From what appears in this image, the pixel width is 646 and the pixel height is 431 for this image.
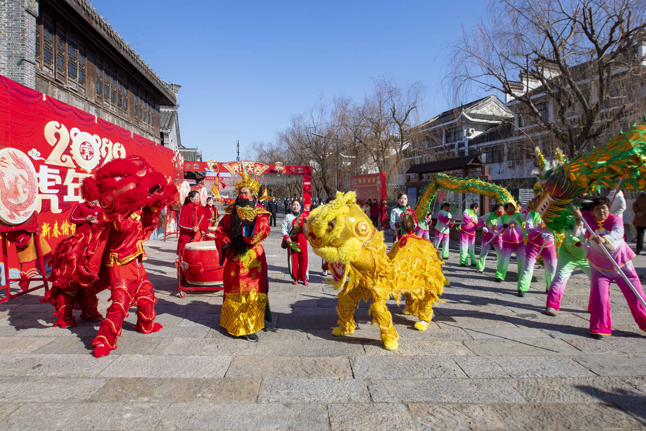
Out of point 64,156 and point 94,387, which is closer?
point 94,387

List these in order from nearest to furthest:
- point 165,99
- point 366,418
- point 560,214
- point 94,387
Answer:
point 366,418 → point 94,387 → point 560,214 → point 165,99

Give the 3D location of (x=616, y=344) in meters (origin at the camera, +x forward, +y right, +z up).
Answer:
(4.28, 3.15, -1.37)

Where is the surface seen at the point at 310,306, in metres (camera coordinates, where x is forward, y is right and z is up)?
(5.91, -0.16, -1.28)

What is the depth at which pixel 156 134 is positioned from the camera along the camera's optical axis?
20.5 meters

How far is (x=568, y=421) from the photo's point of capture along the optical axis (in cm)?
283

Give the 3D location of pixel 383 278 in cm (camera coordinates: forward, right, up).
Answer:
(427, 64, -65)

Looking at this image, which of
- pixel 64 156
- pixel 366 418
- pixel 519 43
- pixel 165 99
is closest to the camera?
pixel 366 418

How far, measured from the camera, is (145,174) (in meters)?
4.45

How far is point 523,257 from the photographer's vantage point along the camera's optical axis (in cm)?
678

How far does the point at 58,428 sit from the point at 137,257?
192 cm

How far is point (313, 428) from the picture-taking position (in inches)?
110

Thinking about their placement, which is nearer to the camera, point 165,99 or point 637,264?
point 637,264

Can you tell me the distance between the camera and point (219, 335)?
4.66m

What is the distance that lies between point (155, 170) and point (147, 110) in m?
16.4

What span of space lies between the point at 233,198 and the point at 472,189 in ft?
13.8

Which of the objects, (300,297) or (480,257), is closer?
(300,297)

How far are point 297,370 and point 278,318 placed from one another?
1.62 m

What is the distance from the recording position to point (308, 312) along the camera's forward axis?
560 cm

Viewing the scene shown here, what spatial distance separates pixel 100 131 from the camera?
9.40 metres

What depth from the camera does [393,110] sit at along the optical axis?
24733 mm

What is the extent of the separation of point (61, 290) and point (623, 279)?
6.24 m

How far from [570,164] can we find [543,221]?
3.21 ft
